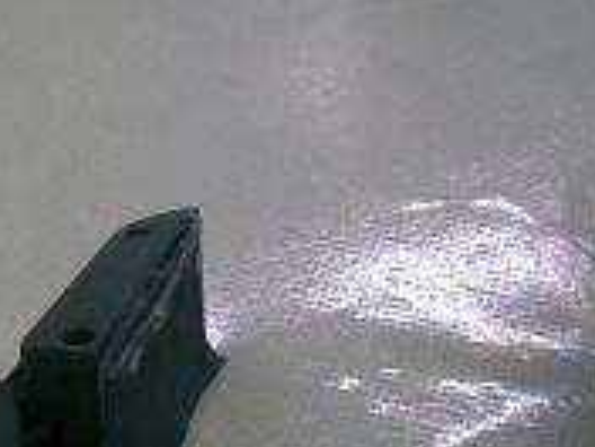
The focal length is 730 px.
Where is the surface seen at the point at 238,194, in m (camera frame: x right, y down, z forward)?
(-0.014, -0.007, 0.183)

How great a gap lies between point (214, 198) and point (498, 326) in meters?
0.078

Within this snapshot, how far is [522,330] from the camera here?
0.450ft

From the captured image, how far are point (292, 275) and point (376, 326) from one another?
0.089 ft

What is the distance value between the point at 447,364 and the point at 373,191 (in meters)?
0.061

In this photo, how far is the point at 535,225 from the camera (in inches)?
6.67

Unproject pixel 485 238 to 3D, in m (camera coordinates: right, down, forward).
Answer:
(0.043, 0.004, 0.166)

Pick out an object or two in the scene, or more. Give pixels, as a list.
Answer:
- sheet [312,45]

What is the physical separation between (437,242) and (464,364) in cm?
4.3

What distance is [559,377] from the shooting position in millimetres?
123

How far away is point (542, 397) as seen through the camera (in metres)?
0.118

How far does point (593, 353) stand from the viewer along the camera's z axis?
12.9 cm

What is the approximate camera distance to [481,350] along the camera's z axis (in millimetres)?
132

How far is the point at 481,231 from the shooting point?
0.168 metres

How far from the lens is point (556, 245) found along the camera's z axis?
0.164m
